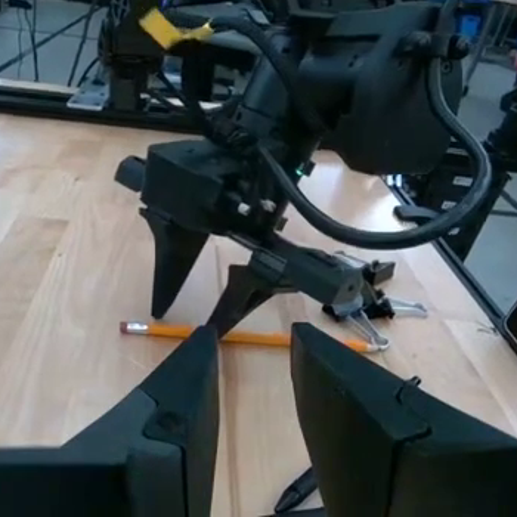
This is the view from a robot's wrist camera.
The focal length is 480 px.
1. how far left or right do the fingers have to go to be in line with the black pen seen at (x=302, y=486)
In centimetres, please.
It comes to 4.0 centimetres right.
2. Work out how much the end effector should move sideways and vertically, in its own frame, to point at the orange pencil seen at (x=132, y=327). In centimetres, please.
It's 6.4 centimetres left and 10.9 centimetres down.
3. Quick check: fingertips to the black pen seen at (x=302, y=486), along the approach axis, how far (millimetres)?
99 millimetres along the approach axis.
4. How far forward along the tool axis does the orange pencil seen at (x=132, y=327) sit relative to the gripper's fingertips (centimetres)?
20.7 centimetres ahead.
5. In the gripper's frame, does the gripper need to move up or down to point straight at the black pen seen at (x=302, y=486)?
Go down.
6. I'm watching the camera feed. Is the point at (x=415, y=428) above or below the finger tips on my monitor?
The point at (x=415, y=428) appears below the finger tips in the photo.
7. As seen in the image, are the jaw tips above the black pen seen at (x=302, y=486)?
Yes.
